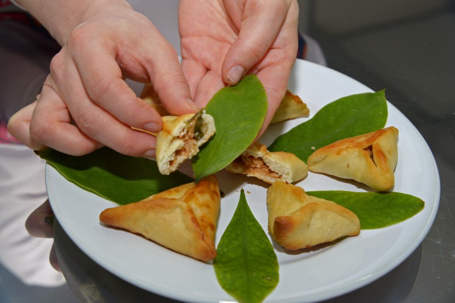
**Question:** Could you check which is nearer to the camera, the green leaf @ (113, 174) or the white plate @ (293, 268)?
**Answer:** the white plate

